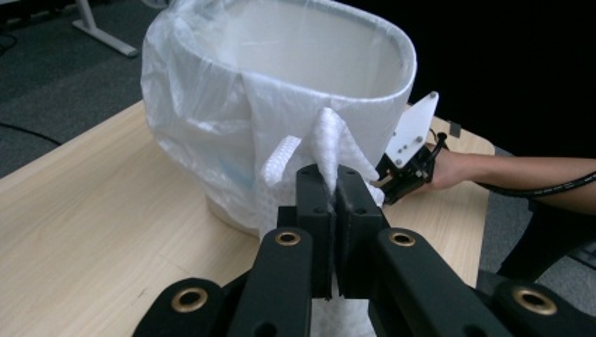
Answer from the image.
Which is farther away in this picture, the surface at 117,82 or the surface at 219,77? Answer: surface at 117,82
Could you estimate how far the surface at 45,200 is from the camera? In cm, please. No need to be exact. Answer: 39
How far does the surface at 420,129 lie from the point of view of this shot? In cm, please. No need to be exact. Answer: 33
If I drew a straight line from the surface at 176,149 to the surface at 80,106, how long would it be? In cm, please. No need to be exact. Answer: 154
Distance of the surface at 176,149 from the lens? In cm, please. No need to be exact. Answer: 27
Work out how far the surface at 80,106 is from the camera's viewpoint. In cm, please. No need to be exact. Answer: 146
Is the surface at 301,106 more than 9.7 centimeters from where the picture was taken? True or false? Answer: true
